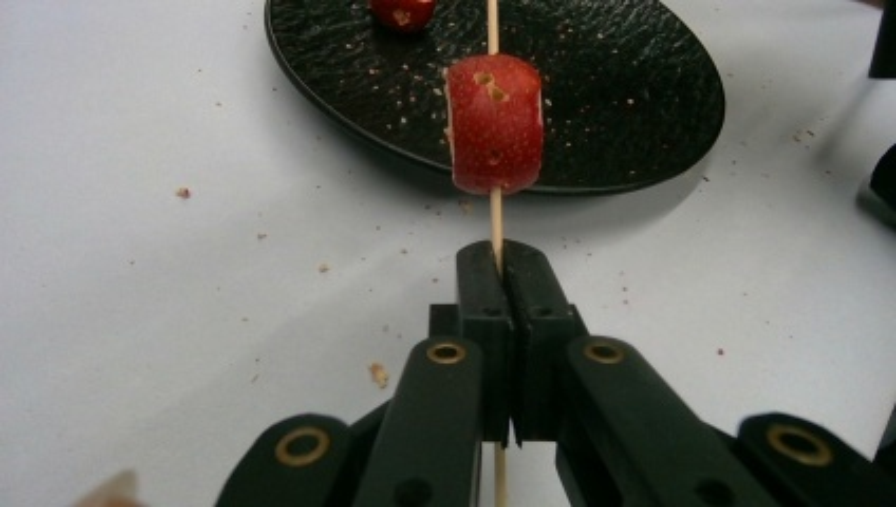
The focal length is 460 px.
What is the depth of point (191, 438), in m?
0.114
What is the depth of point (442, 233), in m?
0.164
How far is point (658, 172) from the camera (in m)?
0.168
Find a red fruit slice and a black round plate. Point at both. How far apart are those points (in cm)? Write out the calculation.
Red fruit slice: pixel (493, 123), depth ≈ 9.1 cm
Black round plate: pixel (635, 96), depth ≈ 21.3 cm
Difference across the image ≈ 9.2 cm
Depth difference = 21.3 - 9.1 = 12.2 cm
Straight-line distance = √(difference across the image² + depth difference²) = √(9.2² + 12.2²) = 15.3 cm
